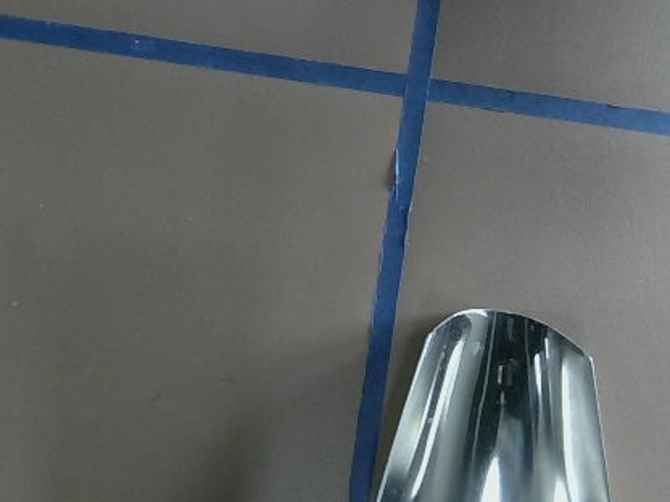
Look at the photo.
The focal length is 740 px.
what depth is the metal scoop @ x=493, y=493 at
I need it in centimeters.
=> The camera is 31.0 cm from the metal scoop @ x=493, y=493.
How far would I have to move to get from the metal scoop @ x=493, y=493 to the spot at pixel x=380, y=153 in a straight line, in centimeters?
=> They're about 15.2 cm apart.
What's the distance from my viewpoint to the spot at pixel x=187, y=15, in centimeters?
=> Approximately 32.8 cm.
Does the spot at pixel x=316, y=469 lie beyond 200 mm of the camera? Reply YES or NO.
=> YES
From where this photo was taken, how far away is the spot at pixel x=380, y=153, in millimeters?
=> I'd say 327 mm.
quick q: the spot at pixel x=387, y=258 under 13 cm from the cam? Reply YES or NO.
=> NO
